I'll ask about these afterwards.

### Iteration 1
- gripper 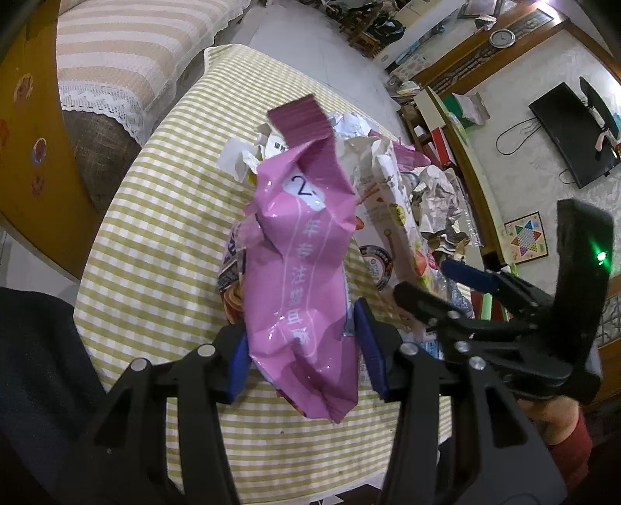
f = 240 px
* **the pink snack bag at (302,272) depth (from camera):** 92 mm

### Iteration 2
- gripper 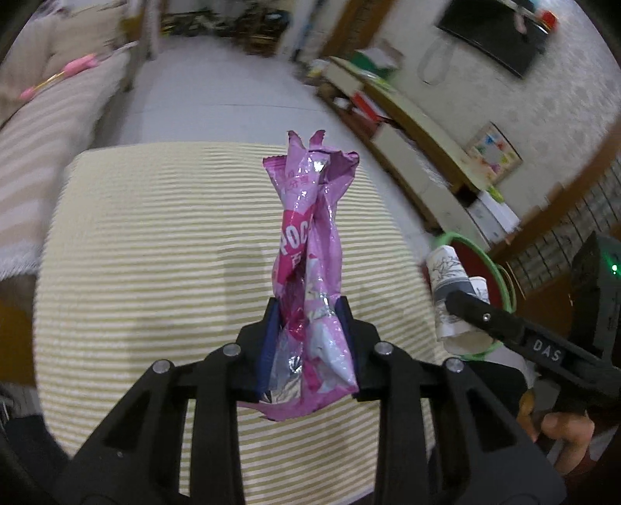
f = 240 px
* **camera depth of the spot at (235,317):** 211 mm
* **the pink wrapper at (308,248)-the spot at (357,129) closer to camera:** The pink wrapper at (308,248)
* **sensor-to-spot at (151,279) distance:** 196 mm
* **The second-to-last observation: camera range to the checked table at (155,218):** 139 mm
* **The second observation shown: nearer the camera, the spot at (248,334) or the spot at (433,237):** The spot at (248,334)
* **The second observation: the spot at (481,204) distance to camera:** 964 mm
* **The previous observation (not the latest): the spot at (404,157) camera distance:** 226 mm
